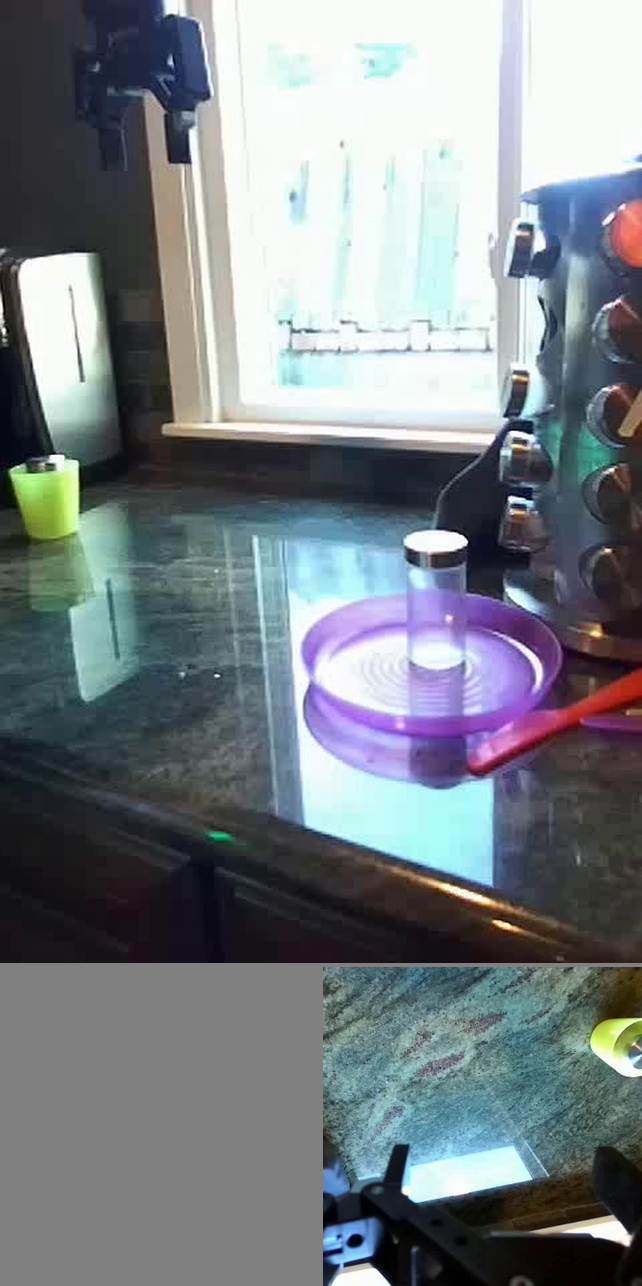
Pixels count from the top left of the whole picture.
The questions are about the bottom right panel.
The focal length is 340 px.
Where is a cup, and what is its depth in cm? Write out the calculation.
Location: (608, 1041)
Endpoints: (629, 1018), (629, 1077)
Span in the image = 1077 - 1018 = 59 px
Real span: about 7.7 cm
Distance from the camera = focal length * real span / span in the image = 340 * 7.7 / 59 = 44.4 cm
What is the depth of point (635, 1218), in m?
0.13
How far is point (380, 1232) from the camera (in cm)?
11.5
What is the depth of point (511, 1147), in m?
0.59
